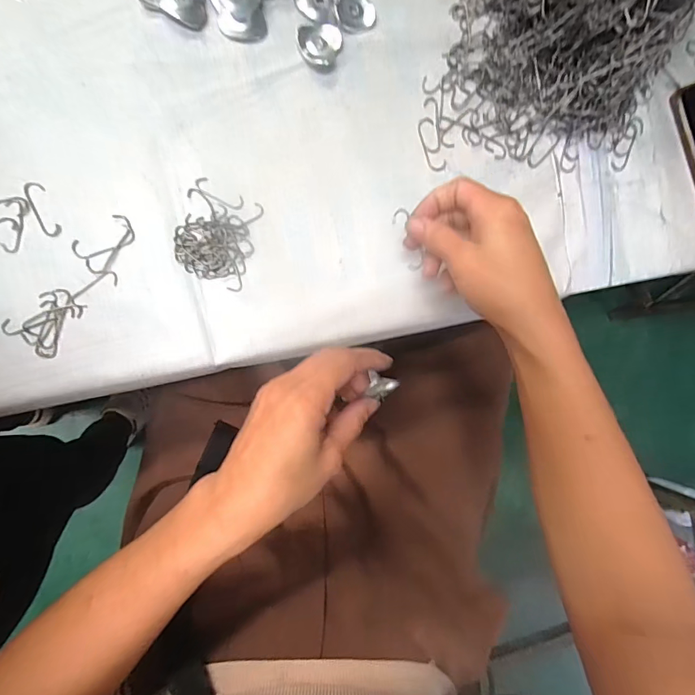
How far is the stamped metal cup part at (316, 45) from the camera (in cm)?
32.5
